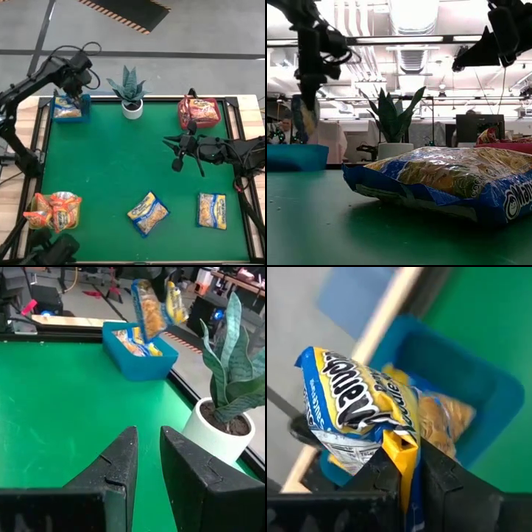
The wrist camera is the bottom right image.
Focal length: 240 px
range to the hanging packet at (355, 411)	8 centimetres
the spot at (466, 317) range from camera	24 centimetres
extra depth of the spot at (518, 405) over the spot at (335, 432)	16 centimetres
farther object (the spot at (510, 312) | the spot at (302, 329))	The spot at (302, 329)
